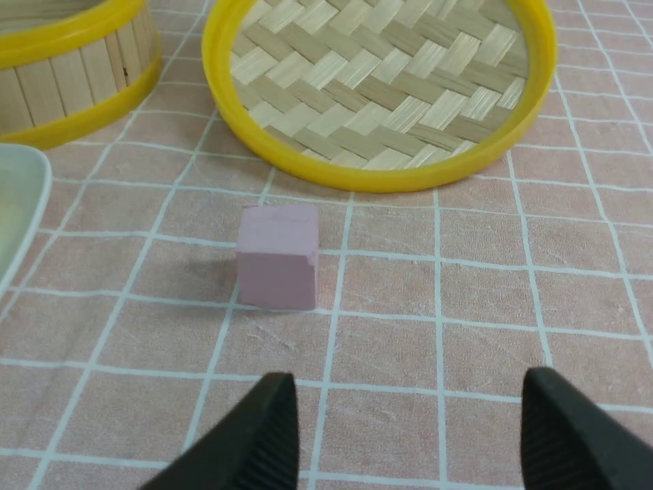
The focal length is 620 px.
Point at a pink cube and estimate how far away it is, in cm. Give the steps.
Position in the image: (278, 232)
Edges: (277, 206), (277, 308)
Size in the image = 308 - 206 = 102 px
Physical size ~ 4.7 cm
Distance = focal length * physical size / size in the image = 620 * 4.7 / 102 = 28.6 cm
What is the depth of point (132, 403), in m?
0.246
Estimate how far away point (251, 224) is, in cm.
27.6
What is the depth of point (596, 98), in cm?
45.3
